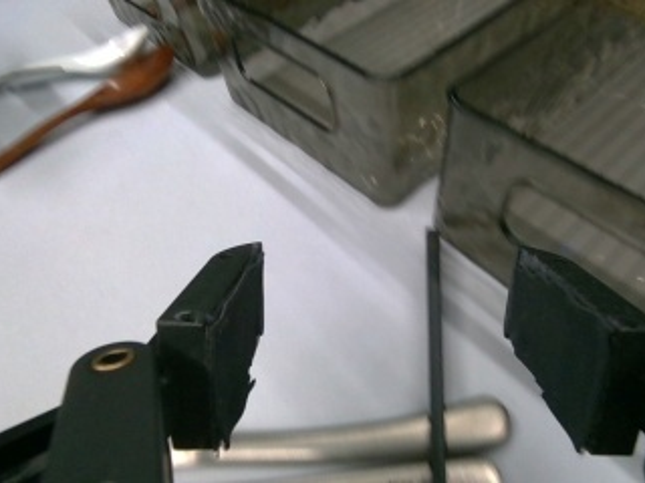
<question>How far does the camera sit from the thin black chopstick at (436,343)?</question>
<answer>177 millimetres</answer>
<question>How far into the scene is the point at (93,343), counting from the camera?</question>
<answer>201 millimetres</answer>
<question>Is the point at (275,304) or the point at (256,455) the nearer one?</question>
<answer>the point at (256,455)</answer>
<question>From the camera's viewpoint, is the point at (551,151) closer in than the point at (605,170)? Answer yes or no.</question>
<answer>yes</answer>
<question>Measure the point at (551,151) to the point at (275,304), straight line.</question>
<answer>128 millimetres</answer>
